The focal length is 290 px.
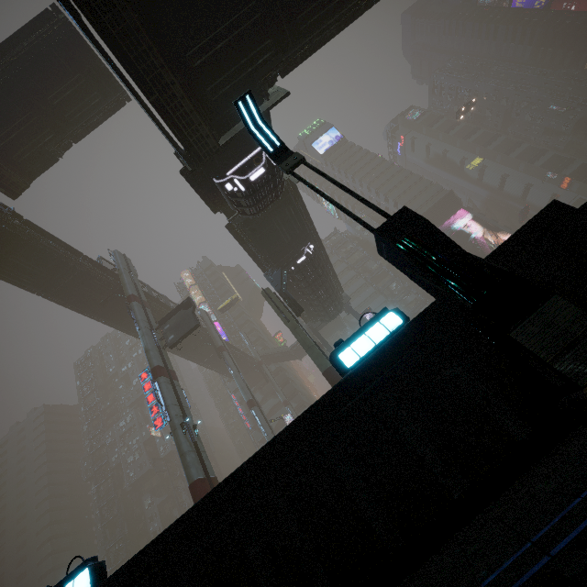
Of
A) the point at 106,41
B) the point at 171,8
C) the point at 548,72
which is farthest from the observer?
the point at 548,72

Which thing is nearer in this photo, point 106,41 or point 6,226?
point 106,41

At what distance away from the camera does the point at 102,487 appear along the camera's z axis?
215ft

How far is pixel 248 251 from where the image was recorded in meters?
23.0

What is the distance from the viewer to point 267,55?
11906 millimetres

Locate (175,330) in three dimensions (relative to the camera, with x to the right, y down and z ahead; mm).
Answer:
(-10296, 3245, 25641)

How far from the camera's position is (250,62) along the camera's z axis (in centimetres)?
1175

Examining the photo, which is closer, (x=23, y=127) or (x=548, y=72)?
(x=23, y=127)

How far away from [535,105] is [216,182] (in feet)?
328

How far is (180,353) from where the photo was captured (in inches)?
1700

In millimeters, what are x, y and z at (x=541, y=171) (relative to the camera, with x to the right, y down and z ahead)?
(57904, -28577, 68500)

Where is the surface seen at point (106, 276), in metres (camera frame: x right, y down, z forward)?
(-19.22, -1.75, 30.22)

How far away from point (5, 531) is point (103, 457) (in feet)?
98.7

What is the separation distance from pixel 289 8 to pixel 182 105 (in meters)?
5.63

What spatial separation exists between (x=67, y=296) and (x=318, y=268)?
81.3ft

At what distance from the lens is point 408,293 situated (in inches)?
2339

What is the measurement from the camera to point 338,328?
59.0 metres

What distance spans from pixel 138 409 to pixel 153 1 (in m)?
80.1

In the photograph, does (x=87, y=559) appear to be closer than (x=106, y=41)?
Yes

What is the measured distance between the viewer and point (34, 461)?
7769 centimetres

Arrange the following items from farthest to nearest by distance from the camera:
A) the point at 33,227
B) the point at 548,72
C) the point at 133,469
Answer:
the point at 548,72, the point at 133,469, the point at 33,227

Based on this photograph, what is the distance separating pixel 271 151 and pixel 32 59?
2320 centimetres

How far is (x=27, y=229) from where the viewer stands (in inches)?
945
